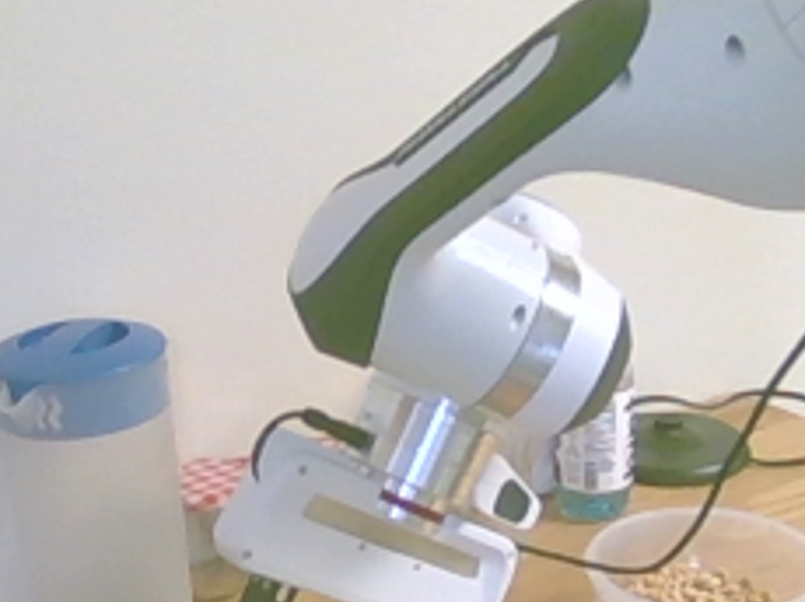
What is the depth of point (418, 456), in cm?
78.3
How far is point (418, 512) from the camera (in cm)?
80.0
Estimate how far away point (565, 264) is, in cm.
71.1
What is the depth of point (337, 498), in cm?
78.8
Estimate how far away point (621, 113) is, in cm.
54.6
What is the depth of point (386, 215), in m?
0.645
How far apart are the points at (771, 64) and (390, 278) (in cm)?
21.5
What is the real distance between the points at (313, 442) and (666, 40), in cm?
32.1
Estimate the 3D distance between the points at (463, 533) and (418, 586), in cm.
4.2
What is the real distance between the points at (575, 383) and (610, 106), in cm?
18.2
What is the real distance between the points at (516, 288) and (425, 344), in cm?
5.3
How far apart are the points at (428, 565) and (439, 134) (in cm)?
29.1
